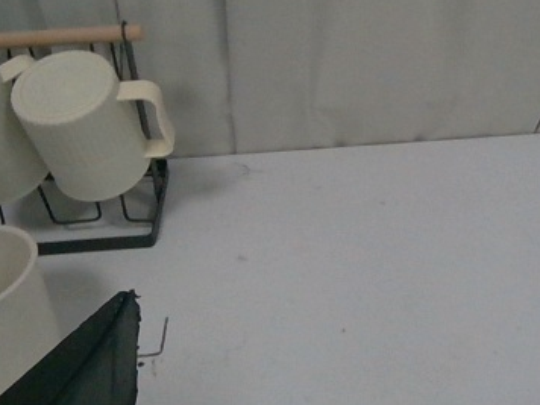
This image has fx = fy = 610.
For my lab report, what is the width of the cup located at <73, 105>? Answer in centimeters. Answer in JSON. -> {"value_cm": 9.7}
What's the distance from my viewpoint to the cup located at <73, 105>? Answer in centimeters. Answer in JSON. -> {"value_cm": 42.7}
